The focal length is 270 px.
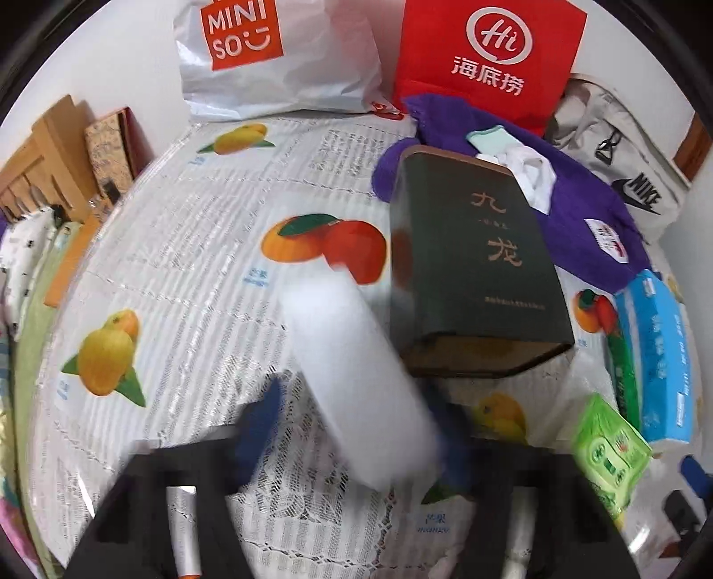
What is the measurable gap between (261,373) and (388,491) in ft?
0.292

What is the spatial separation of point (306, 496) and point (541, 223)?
9.23 inches

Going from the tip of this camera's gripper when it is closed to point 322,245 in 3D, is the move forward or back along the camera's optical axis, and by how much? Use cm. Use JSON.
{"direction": "forward", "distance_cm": 4.5}

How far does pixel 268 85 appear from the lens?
0.205m

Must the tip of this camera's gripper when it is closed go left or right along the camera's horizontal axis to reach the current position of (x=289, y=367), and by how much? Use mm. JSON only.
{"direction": "left", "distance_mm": 32}

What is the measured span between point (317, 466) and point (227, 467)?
0.064 meters

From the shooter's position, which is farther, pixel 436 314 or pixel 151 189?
pixel 151 189

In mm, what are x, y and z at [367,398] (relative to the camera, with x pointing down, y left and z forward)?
(33, -6, 98)

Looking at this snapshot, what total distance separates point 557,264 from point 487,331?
0.172 m

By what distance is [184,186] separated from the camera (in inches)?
7.81

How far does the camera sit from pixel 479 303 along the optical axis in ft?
0.302

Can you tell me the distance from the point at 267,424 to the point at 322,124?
0.300m

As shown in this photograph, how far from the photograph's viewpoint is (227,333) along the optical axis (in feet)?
0.471

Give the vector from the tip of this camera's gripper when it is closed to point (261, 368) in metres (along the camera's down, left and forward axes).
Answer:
(-0.004, 0.048, 0.006)

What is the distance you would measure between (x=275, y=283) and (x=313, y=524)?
0.136 m

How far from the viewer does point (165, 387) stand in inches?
4.91

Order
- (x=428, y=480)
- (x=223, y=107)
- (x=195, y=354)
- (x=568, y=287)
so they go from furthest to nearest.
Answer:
1. (x=223, y=107)
2. (x=568, y=287)
3. (x=195, y=354)
4. (x=428, y=480)

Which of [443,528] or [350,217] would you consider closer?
[443,528]

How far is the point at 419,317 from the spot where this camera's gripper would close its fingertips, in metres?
0.054

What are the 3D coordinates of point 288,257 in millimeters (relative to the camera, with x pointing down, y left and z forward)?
(-33, 41, 169)

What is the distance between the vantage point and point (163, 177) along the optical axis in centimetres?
20.5

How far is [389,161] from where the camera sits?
0.176 metres

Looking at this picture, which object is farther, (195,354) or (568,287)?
(568,287)

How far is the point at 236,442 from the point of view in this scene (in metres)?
0.070

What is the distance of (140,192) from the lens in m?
0.196

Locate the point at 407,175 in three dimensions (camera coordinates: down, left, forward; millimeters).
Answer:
(-70, -29, 130)

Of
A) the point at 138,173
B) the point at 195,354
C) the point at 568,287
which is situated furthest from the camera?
the point at 138,173
